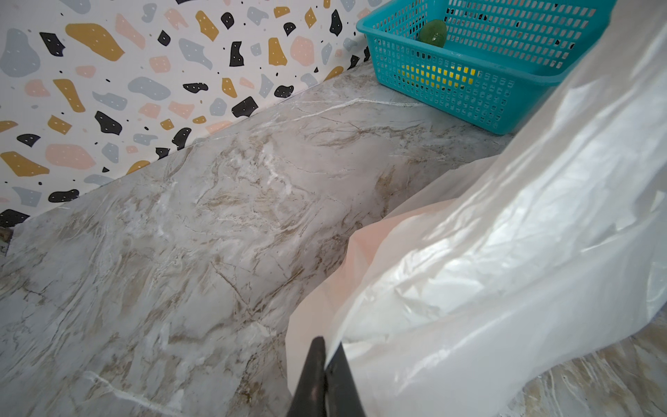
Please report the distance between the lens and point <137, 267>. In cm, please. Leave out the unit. 35.1
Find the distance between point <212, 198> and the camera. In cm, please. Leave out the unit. 40.4
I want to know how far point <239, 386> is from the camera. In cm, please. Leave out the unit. 25.0
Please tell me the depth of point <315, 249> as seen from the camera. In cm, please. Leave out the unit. 32.3
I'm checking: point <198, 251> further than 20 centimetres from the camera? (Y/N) Y
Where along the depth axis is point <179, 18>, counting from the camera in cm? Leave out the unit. 39.6
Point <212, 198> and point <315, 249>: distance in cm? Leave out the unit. 21.2
